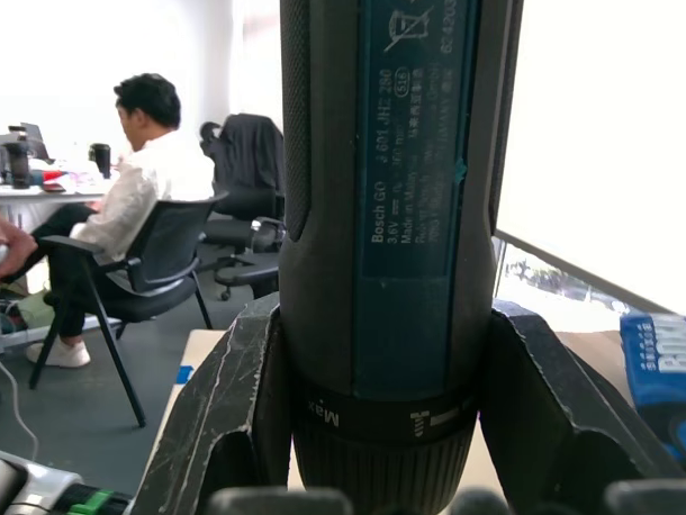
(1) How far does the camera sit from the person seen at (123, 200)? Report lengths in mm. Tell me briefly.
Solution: The depth of the person seen at (123, 200) is 1414 mm.
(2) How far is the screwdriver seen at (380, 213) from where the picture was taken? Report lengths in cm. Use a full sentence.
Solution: From the lens, the screwdriver seen at (380, 213) is about 6.2 cm away.
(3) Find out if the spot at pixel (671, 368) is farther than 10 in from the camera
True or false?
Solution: True.
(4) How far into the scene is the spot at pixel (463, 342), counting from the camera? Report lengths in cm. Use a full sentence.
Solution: The z-distance from the camera to the spot at pixel (463, 342) is 7.2 cm.
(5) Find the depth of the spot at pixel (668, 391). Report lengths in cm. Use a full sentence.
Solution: Measured from the camera, the spot at pixel (668, 391) is 53.1 cm away.
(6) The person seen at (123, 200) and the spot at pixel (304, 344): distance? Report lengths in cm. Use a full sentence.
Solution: The person seen at (123, 200) and the spot at pixel (304, 344) sit about 152.0 cm from each other.
